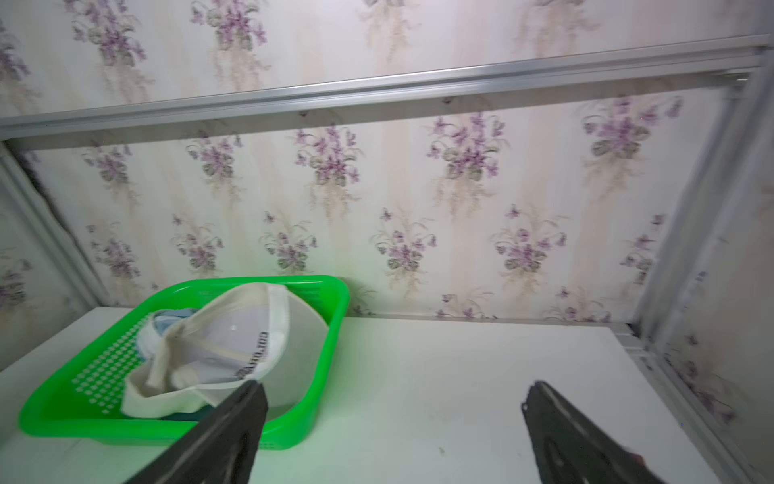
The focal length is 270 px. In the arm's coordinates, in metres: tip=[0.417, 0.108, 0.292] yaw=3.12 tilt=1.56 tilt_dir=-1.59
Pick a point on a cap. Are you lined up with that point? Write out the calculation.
Cap: at (225, 348)
Going straight down, the gripper lands: below the image
Offset right in the image ~ -0.291 m
Offset up in the image ~ 0.252 m
Image right, in the arm's axes = (cos(yaw), sin(yaw)) = (cos(3.12), sin(3.12)) = (-1.000, 0.022)
Image up, in the arm's axes = (-sin(yaw), cos(yaw)) = (-0.022, -1.000)
Move = offset right * image right + offset up * image up = -0.291 * (-1.000, 0.022) + 0.252 * (-0.022, -1.000) = (0.285, -0.258) m
New position = tip + move = (0.417, 0.108) + (0.285, -0.258) = (0.702, -0.150) m
Length of the move = sqrt(0.285**2 + (-0.258)**2) = 0.384 m
Lined up (within 0.02 m)? 0.384 >= 0.02, so no
